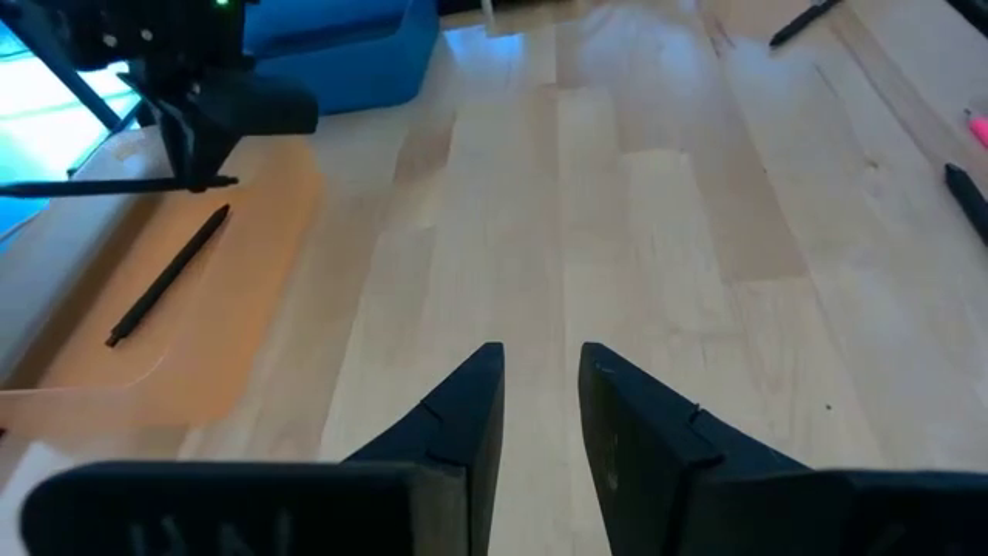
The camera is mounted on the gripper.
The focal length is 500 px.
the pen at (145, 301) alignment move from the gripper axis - 28.1cm to the left / 8.7cm down
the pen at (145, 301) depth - 37.9cm
